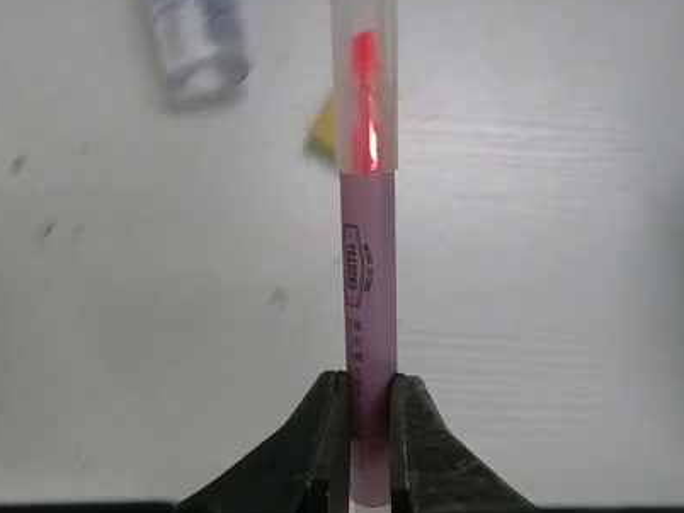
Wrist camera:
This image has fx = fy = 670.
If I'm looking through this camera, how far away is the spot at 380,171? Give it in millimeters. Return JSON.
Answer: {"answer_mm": 129}
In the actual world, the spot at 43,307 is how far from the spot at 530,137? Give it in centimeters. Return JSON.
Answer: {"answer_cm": 20.8}
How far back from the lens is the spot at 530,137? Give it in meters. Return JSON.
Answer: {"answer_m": 0.288}
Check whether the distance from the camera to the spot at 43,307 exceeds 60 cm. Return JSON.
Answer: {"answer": false}
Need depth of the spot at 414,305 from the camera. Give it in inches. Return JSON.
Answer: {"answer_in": 10.8}
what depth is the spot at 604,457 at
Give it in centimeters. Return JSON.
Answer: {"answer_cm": 27.3}
